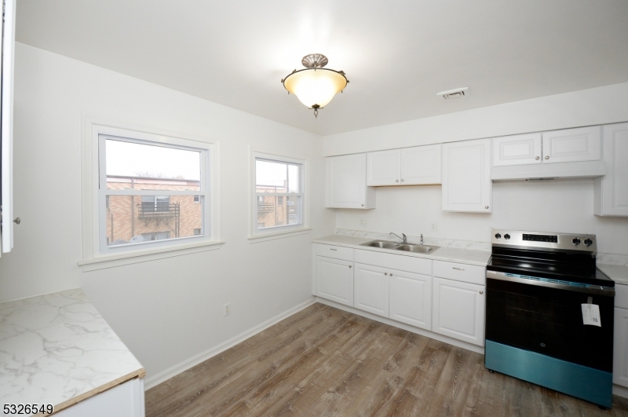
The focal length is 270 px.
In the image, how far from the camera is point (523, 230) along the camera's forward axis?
2770 millimetres

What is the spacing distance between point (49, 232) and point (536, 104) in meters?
3.95

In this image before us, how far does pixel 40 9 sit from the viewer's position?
1330 millimetres

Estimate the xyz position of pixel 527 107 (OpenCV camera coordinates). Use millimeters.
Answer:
(1976, -936, 2516)

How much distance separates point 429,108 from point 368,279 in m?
2.03

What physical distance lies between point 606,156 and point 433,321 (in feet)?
6.83

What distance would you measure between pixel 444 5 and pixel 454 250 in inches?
97.7

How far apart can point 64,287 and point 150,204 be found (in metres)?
0.78

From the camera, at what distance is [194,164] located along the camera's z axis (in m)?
2.57

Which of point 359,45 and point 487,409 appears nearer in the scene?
point 359,45

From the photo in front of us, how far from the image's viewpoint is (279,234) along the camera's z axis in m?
3.33

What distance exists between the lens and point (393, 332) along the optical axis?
3.09m

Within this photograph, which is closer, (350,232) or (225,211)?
(225,211)

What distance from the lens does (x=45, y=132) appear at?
5.64ft

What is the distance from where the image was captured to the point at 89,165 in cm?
189

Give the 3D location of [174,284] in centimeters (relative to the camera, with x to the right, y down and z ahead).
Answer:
(-121, 66, 236)

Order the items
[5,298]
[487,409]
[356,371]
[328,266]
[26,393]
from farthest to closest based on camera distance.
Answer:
[328,266] → [356,371] → [487,409] → [5,298] → [26,393]

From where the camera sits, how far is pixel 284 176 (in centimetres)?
354

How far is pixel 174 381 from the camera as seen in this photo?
226cm

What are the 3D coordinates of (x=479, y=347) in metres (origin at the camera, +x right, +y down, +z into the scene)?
(1.62, 1.36, 2.67)

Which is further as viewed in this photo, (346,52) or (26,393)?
(346,52)

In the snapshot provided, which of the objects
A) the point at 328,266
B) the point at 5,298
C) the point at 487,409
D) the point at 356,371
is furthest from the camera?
the point at 328,266

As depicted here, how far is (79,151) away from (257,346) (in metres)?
2.26
